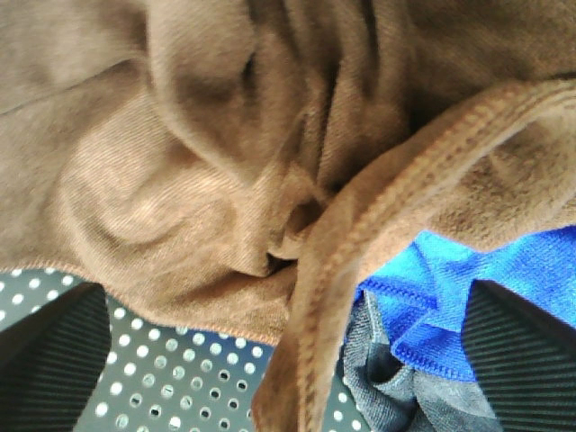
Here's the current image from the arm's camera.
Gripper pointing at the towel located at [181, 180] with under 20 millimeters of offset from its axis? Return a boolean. False
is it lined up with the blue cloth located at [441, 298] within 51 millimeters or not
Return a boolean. False
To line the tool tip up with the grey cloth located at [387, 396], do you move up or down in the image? Down
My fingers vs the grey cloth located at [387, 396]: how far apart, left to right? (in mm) Right 54 millimeters
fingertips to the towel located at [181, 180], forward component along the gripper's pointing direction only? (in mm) 57 millimeters
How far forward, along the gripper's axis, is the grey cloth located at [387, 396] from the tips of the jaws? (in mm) 80 millimeters
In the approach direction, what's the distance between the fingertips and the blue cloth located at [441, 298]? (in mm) 64 millimeters
